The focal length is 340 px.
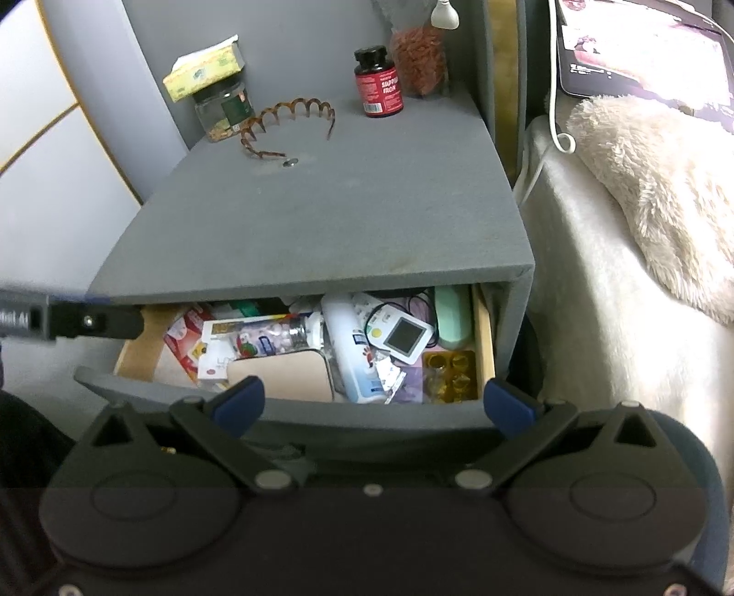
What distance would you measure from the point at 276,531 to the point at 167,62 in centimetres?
75.6

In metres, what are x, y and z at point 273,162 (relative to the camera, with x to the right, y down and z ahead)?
(-0.123, -0.182, 0.376)

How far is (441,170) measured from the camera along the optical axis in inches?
11.53

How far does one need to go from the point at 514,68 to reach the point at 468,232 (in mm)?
222

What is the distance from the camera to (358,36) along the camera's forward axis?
1.381ft

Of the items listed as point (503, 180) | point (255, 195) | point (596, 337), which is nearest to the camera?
point (596, 337)

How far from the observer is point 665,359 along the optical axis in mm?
170

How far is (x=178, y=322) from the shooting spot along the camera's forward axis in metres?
0.372

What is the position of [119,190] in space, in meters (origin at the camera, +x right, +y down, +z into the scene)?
(-0.470, -0.227, 0.471)

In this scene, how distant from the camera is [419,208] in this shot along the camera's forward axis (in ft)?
0.871

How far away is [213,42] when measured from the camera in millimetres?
420

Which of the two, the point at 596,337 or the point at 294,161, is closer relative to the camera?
the point at 596,337

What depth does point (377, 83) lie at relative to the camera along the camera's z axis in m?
0.360

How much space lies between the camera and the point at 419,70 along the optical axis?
1.251ft

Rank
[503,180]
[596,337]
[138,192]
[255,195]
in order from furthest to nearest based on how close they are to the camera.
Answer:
[138,192] → [255,195] → [503,180] → [596,337]

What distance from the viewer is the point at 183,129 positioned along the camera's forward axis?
1.891 ft

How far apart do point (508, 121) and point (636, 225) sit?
0.209 metres

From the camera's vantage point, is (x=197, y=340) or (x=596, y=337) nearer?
(x=596, y=337)

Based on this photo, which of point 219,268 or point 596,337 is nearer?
point 596,337

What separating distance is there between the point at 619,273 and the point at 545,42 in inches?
11.85

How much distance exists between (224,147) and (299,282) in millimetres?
377

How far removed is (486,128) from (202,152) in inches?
17.72

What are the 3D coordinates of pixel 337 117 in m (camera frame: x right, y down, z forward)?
(-0.053, -0.280, 0.432)
